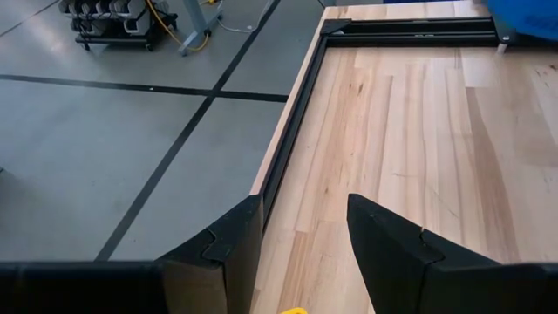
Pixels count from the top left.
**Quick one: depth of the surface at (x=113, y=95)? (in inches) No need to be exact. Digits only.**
88

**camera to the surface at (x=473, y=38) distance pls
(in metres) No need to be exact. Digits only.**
0.50

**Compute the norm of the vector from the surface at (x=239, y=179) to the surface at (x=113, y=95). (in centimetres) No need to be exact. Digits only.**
148

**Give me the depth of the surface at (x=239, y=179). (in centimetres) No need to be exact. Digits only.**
149

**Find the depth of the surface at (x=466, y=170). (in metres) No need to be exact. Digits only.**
0.36

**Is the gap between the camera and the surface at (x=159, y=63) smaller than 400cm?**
yes

